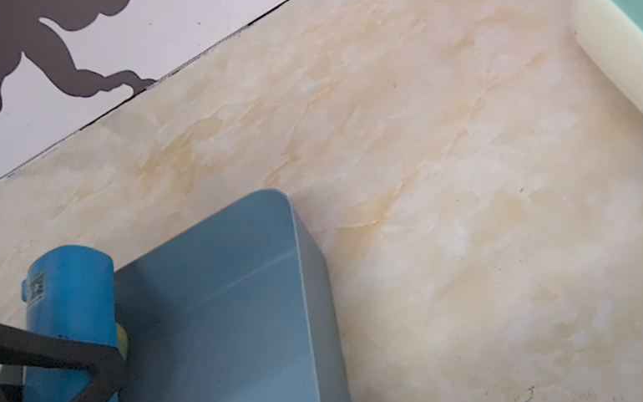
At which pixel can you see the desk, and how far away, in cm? (546, 312), 22.8 centimetres
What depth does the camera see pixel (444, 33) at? 38.8 centimetres.
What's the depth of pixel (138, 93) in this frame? 61.8 centimetres.
